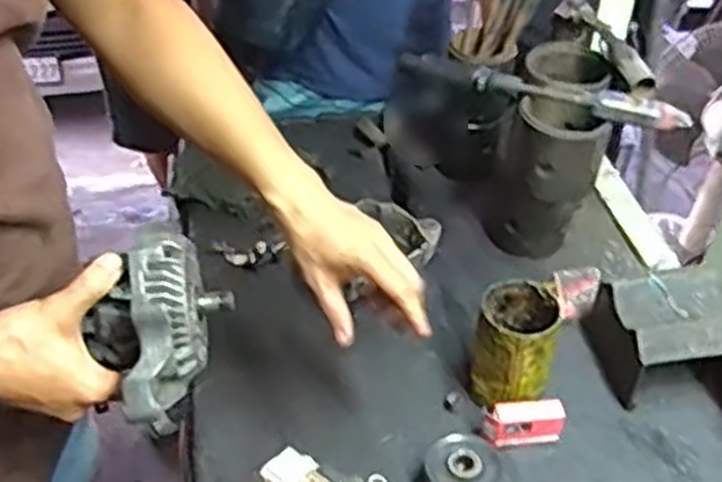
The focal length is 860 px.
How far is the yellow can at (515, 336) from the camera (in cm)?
82.5
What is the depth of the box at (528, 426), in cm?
80.7
